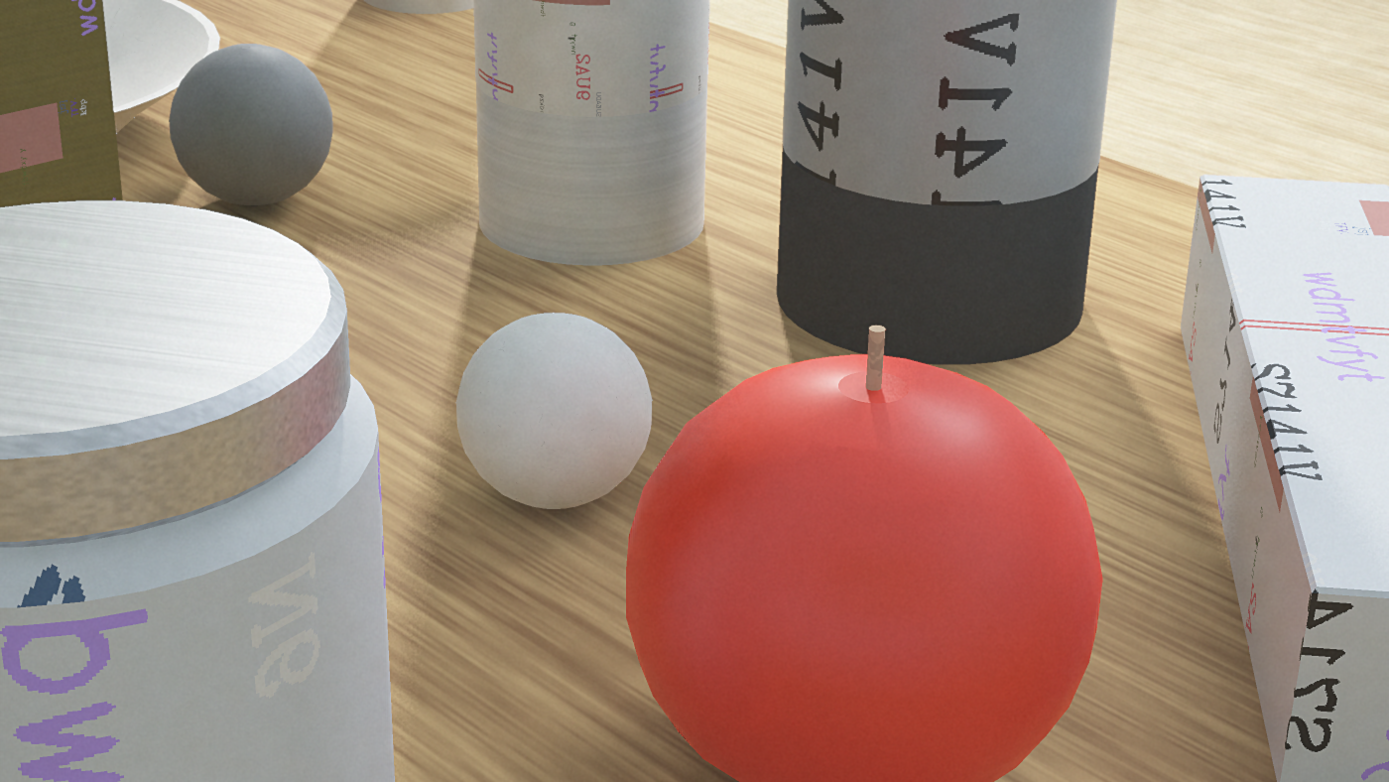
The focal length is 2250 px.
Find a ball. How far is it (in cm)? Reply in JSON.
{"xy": [554, 410], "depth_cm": 43.9}
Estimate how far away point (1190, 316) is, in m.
0.531
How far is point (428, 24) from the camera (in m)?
0.752
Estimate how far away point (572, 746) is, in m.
0.390
